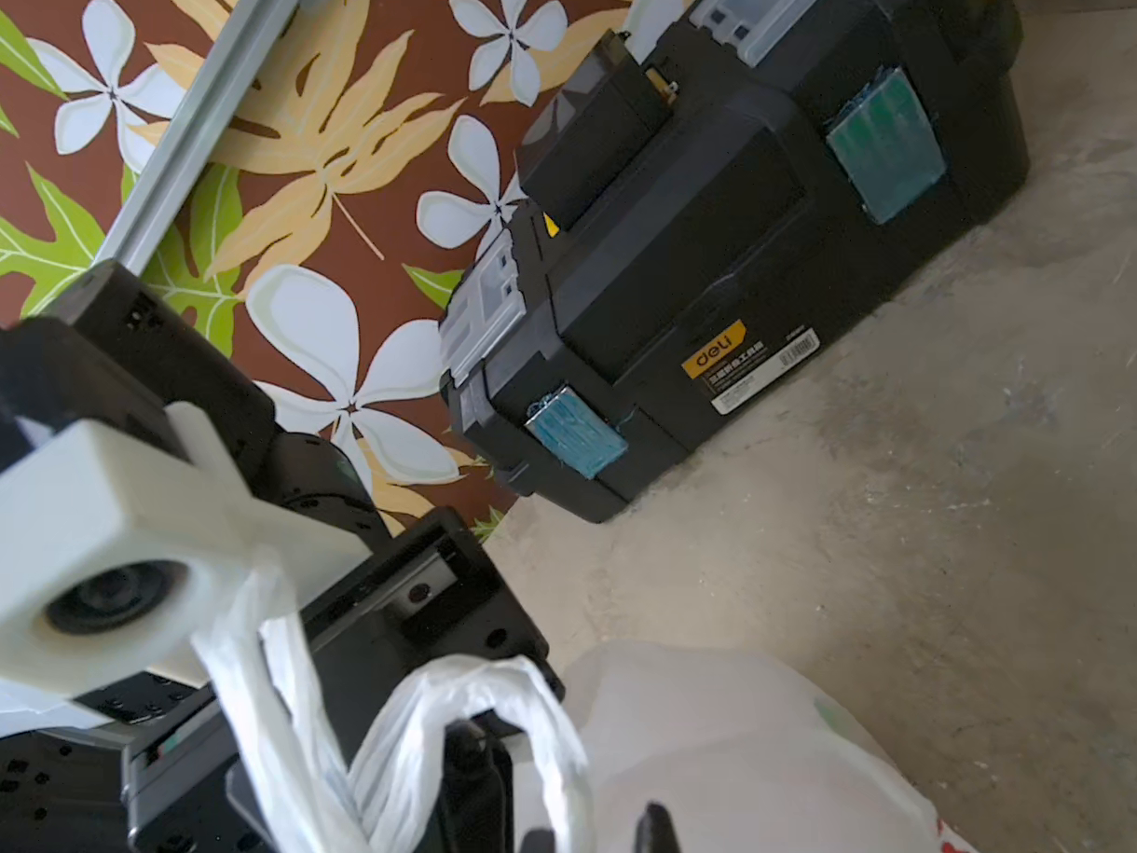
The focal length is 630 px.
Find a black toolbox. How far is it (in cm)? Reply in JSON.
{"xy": [832, 150], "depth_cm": 36.5}
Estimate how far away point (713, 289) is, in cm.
41.8
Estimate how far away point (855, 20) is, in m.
0.332
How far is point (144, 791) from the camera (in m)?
0.145
